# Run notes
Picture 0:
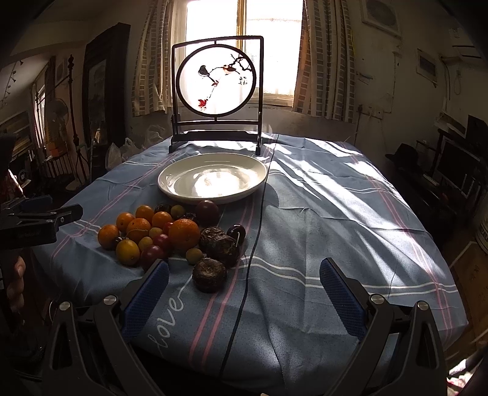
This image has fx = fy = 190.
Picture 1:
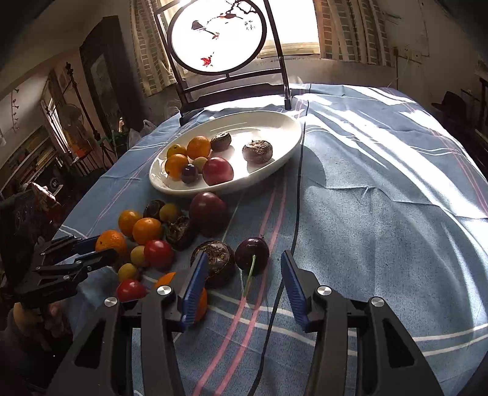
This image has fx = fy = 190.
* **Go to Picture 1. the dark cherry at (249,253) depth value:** 14.4 centimetres
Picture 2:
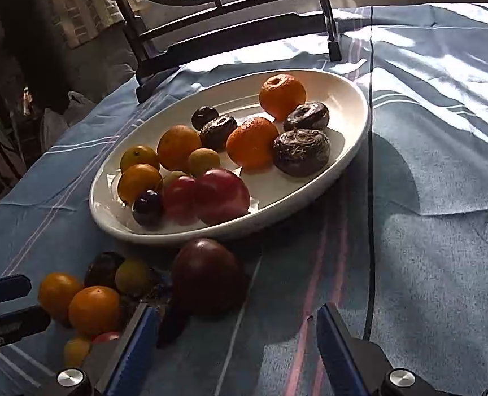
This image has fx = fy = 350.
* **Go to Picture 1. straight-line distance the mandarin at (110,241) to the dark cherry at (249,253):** 16.0 centimetres
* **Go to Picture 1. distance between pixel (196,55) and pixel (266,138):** 41.2 centimetres
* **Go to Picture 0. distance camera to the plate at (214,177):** 45.9 centimetres
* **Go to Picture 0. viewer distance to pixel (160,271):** 9.9 centimetres
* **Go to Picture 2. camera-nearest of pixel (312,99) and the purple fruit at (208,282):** the purple fruit at (208,282)
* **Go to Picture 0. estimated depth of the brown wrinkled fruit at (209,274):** 20.2 centimetres
